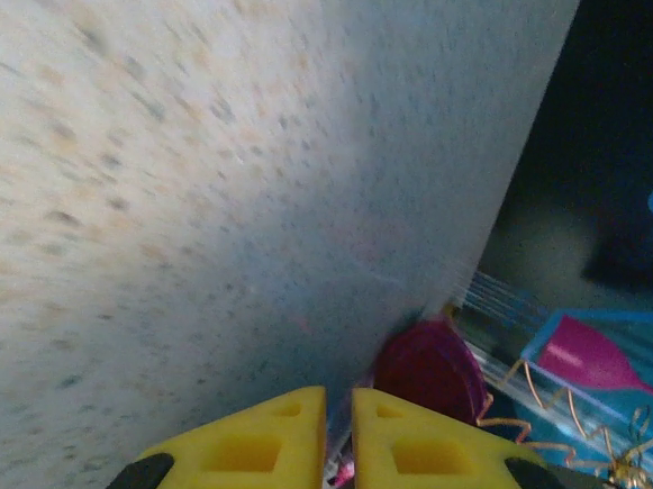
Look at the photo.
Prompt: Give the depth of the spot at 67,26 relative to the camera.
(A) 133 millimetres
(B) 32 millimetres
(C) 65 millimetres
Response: C

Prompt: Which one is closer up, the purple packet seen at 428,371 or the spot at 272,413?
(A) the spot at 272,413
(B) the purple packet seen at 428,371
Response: A

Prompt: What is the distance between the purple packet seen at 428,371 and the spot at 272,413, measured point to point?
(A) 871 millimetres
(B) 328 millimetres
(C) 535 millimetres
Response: B

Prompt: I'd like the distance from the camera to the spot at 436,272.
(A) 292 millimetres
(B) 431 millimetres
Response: B

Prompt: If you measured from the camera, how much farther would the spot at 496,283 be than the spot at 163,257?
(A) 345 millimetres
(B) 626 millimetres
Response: B

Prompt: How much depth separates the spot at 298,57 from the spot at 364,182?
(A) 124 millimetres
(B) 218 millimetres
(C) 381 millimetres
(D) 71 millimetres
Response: D

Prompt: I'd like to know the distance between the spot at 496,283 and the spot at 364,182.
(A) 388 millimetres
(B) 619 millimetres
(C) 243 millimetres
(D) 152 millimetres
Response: B

